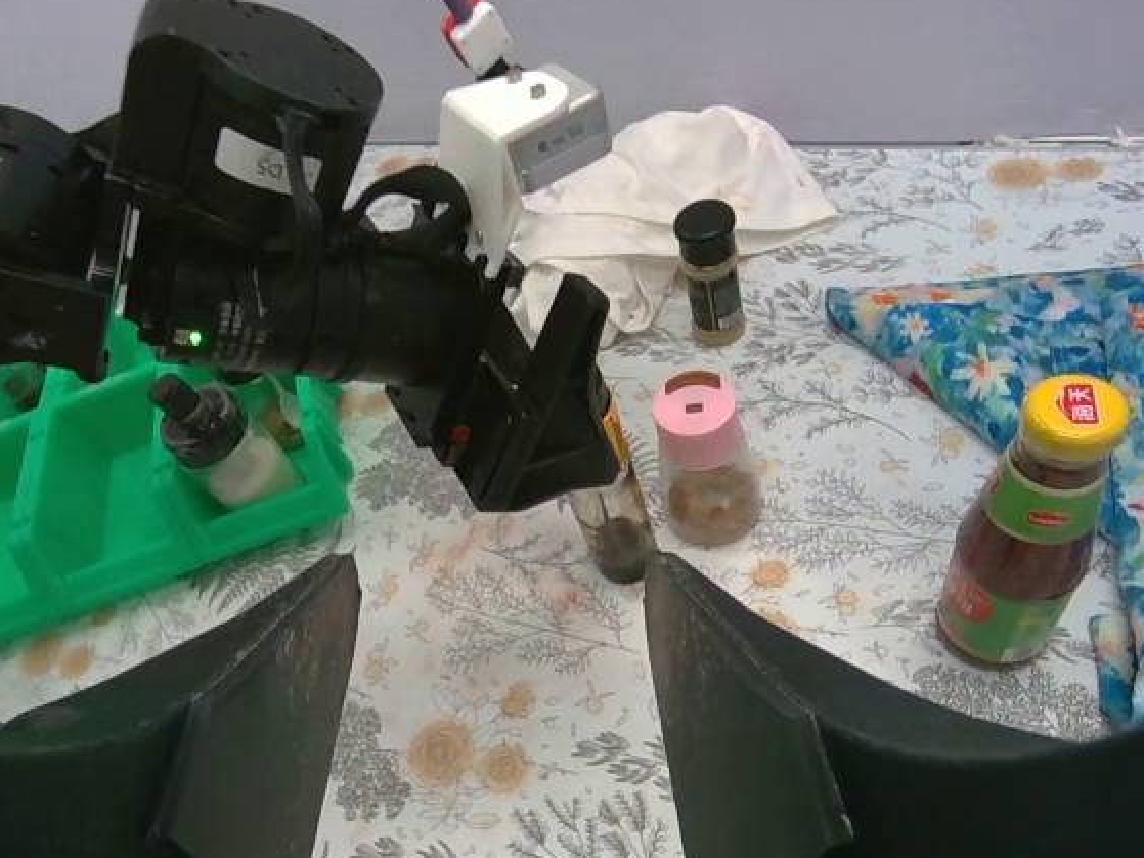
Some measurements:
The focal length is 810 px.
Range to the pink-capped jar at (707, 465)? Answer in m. Around 0.453 metres.
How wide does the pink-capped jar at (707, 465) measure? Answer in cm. Looks like 5.1 centimetres.
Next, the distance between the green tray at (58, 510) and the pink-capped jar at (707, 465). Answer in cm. Straight line: 50.0 centimetres.
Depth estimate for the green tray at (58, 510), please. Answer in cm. It's about 63.0 centimetres away.
